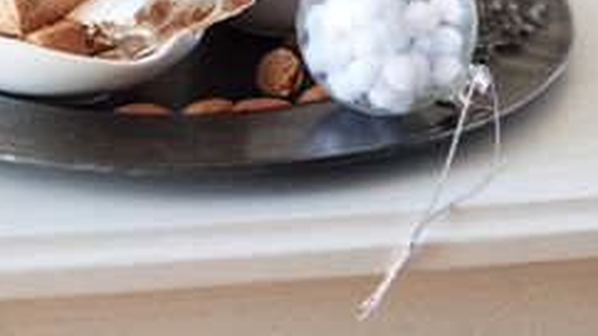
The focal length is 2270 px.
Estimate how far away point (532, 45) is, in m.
1.022
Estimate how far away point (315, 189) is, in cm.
90.6
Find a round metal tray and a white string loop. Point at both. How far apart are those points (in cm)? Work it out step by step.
Round metal tray: at (201, 75), depth ≈ 100.1 cm
White string loop: at (433, 211), depth ≈ 89.6 cm
Difference across the image ≈ 10.4 cm
Depth difference = 100.1 - 89.6 = 10.5 cm
Straight-line distance = sqrt(difference across the image^2 + depth difference^2) = sqrt(10.4^2 + 10.5^2) = 14.8 cm
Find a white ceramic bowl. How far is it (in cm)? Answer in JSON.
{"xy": [8, 55], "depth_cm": 93.2}
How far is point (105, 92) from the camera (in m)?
0.960
